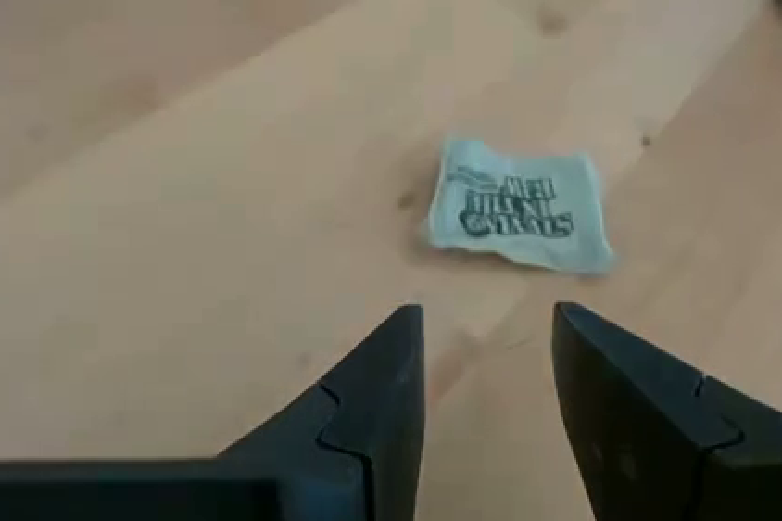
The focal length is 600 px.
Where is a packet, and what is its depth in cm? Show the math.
Pixel: (521, 204)
Endpoints: (433, 195), (602, 217)
Size in pixels = √((602 - 433)² + (217 - 195)²) = 170 px
Real size ≈ 4.8 cm
Distance = focal length · real size / size in pixels = 600 · 4.8 / 170 = 16.9 cm
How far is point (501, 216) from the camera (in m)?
0.155
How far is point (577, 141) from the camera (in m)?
0.176
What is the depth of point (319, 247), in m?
0.138
